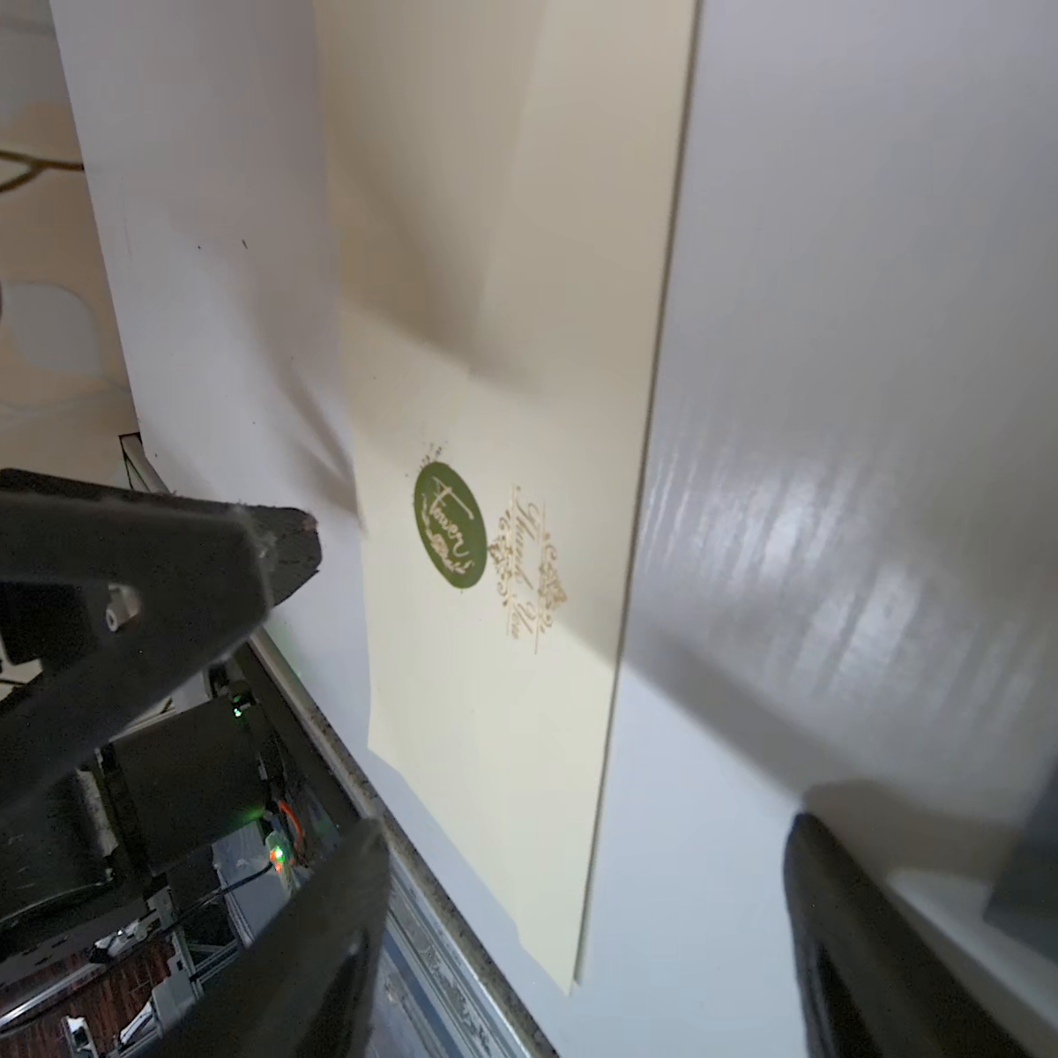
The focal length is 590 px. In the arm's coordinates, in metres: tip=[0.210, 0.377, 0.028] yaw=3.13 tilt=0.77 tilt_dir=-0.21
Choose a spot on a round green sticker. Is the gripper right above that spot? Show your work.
Round green sticker: pixel (445, 509)
Going straight down, the gripper lands at: (680, 768)
Offset right in the image ≈ -0.073 m
Offset up in the image ≈ 0.032 m
Image right, in the arm's axes = (cos(yaw), sin(yaw)) = (cos(3.13), sin(3.13)) = (-1.000, 0.012)
Image up, in the arm's axes = (-sin(yaw), cos(yaw)) = (-0.012, -1.000)
Move = offset right × image right + offset up × image up = -0.073 × (-1.000, 0.012) + 0.032 × (-0.012, -1.000) = (0.073, -0.033) m
Target = tip + move = (0.210, 0.377) + (0.073, -0.033) = (0.283, 0.344) m
Length of the move = √(0.073² + (-0.033)²) = 0.080 m
Lined up (within 0.02 m)? 0.080 ≥ 0.02, so no
